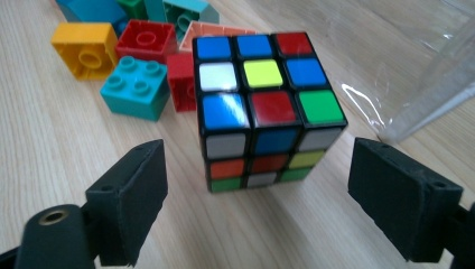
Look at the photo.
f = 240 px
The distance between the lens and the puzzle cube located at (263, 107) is 9 centimetres.
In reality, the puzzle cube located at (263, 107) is 5 centimetres wide.
